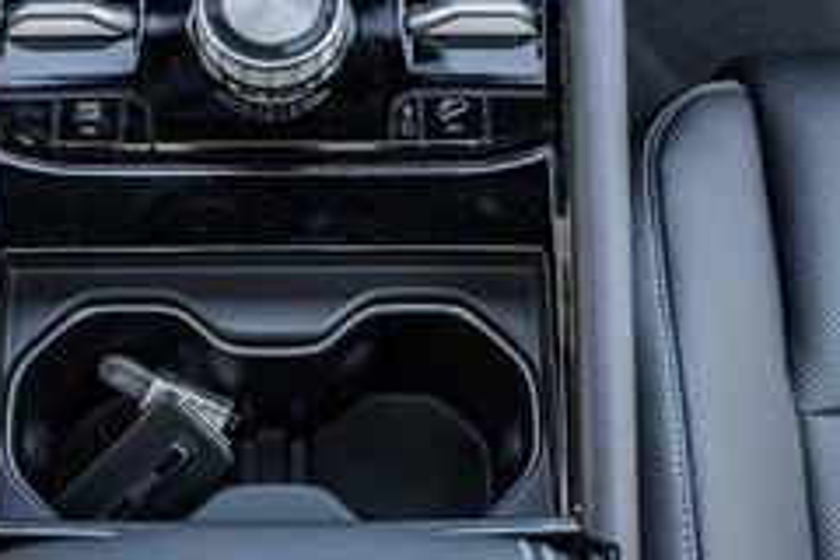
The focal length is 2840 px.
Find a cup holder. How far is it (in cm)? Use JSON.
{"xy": [295, 404], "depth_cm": 102.9}
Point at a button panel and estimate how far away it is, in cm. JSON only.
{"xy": [274, 8], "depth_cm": 97.1}
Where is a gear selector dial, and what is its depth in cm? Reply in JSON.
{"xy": [271, 26], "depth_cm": 96.8}
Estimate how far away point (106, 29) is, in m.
1.00
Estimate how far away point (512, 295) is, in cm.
99.9
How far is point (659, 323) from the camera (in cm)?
101.8
